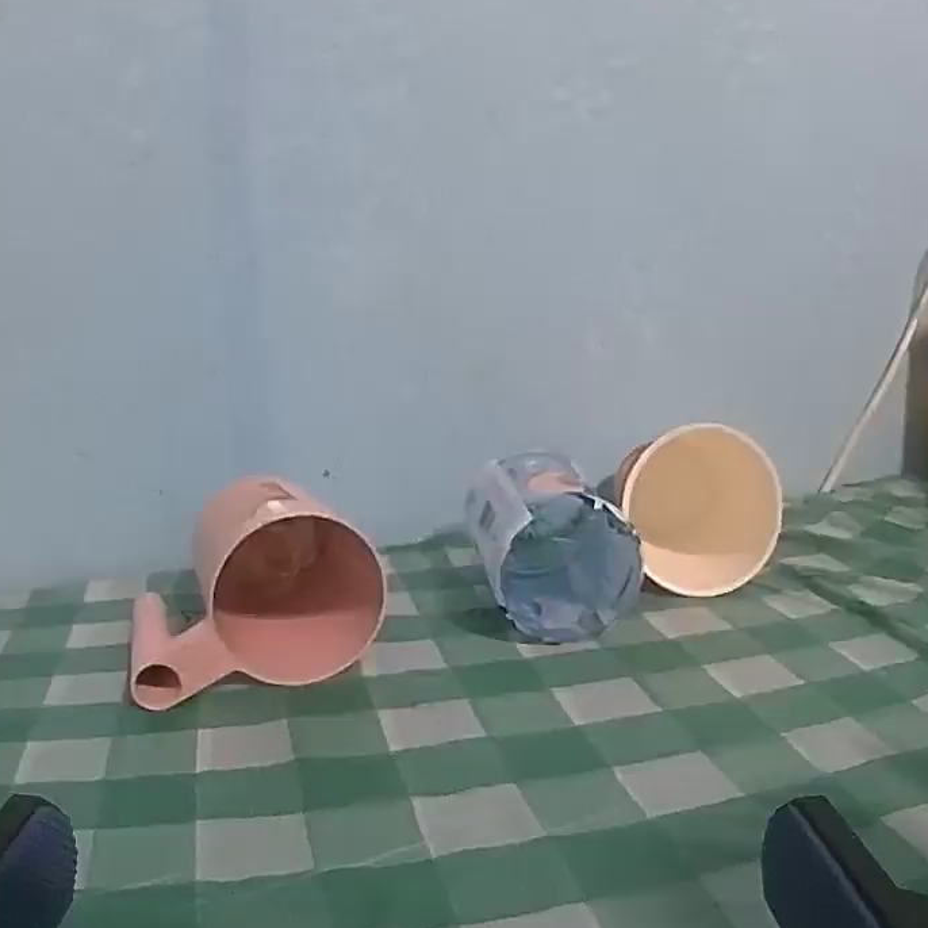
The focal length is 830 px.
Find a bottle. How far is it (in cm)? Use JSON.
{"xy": [558, 552], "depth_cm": 36.0}
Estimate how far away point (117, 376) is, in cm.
43.6
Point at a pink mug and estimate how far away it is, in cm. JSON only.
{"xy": [295, 589], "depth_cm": 40.9}
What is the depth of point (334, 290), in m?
0.453
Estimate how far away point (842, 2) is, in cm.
46.4
